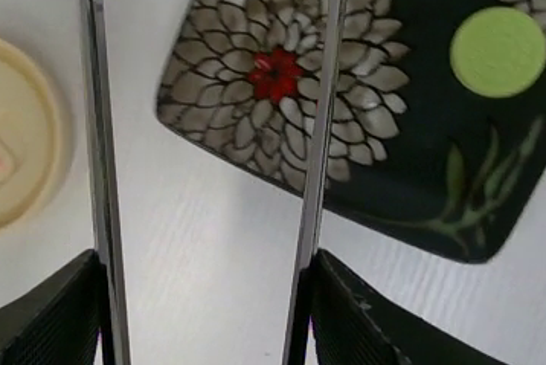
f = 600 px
Is the green round inside a full-height crop that spans from the image's right edge to the gripper?
=> yes
With respect to the green round, does a rightward slide of the gripper in the camera image move it away from it or toward it?
=> toward it
Would the black floral plate at (x=401, y=51) sit on the left once the photo is rotated through 180 degrees?
=> yes
